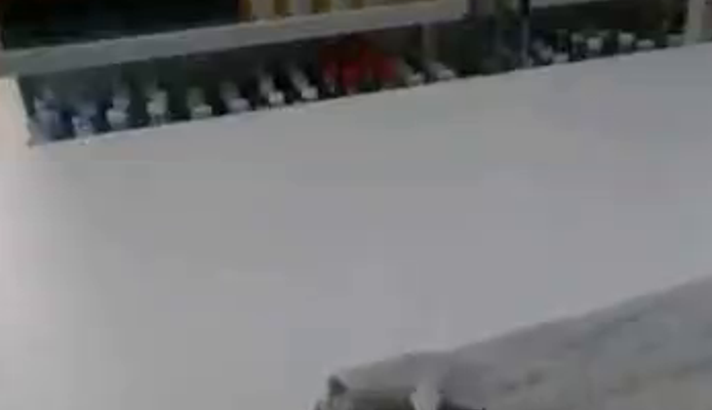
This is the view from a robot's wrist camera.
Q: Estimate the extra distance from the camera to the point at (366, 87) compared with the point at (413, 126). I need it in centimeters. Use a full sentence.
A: The range offset of the point at (366, 87) beyond the point at (413, 126) is 87.8 centimeters.
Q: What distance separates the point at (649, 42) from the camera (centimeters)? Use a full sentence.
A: The point at (649, 42) is at a depth of 151.8 centimeters.
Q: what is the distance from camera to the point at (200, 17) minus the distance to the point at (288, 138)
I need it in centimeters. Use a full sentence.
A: Taking the point at (288, 138) as the reference, the point at (200, 17) is farther away by 76.1 centimeters.
